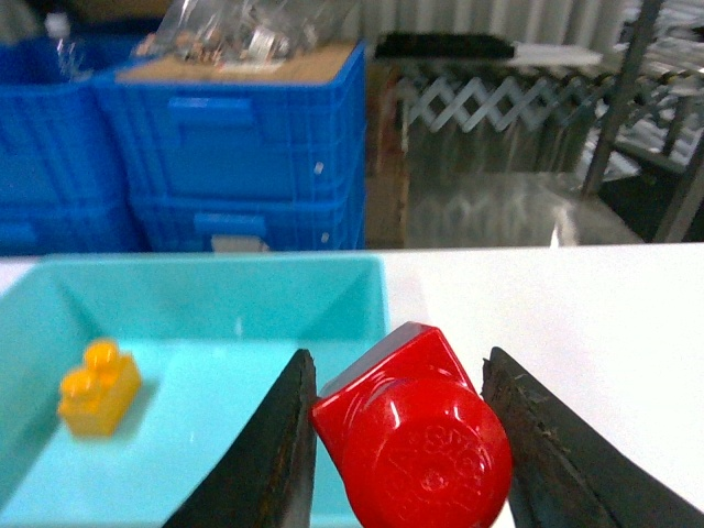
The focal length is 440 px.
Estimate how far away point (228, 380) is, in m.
0.416
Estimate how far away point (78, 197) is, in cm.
59.9
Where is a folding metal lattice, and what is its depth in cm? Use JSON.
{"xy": [484, 106], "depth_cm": 141.9}
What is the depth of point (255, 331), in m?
0.445
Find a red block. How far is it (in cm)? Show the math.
Pixel: (411, 424)
Opposite edges: (345, 491), (483, 401)
Span in pixels = √((483 − 345)² + (491 − 401)²) = 165 px
True span ≈ 2.7 cm
Distance from the camera = focal length × true span / span in pixels = 440 × 2.7 / 165 = 7.2 cm
